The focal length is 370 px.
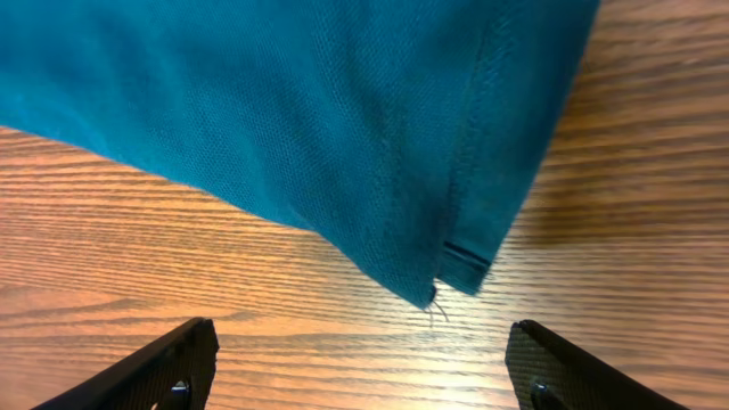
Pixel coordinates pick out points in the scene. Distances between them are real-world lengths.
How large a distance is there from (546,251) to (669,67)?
0.056 meters

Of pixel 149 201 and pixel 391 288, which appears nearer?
pixel 391 288

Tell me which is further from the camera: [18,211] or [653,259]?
[18,211]

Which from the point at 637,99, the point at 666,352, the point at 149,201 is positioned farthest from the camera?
the point at 149,201

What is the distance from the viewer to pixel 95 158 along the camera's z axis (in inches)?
6.18

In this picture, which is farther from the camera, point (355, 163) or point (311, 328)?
point (311, 328)

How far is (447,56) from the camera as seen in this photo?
95 mm

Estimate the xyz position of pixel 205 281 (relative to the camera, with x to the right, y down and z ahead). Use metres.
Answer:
(-0.071, 0.036, 0.168)

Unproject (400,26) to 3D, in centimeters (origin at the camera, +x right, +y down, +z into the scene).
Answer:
(1.0, -4.6, 9.5)

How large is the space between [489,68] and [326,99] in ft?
0.146

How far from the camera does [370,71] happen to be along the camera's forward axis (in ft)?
0.328

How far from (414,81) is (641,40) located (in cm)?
5.3

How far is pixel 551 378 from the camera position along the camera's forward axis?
2.92 inches

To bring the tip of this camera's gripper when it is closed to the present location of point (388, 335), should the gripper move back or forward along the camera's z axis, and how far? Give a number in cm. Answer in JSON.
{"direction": "forward", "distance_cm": 5.2}

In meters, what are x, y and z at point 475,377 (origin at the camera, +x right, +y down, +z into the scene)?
(0.044, 0.067, 0.142)

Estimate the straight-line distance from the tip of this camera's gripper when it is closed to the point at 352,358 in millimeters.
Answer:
71

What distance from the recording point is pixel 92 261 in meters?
0.189

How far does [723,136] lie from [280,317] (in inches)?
6.17

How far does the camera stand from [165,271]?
17.3 centimetres

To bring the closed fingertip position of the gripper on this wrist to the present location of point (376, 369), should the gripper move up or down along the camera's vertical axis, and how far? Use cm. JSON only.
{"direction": "down", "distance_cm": 3.6}

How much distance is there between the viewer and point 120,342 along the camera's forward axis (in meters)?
0.215

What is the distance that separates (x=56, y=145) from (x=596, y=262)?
0.215m

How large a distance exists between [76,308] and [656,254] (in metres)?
0.276

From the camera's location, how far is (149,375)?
6.7cm

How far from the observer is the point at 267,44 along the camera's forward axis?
0.108 m

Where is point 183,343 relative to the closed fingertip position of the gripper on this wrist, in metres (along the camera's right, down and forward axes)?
(-0.038, -0.005, -0.017)

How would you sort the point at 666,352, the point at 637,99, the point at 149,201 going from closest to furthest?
the point at 637,99, the point at 666,352, the point at 149,201
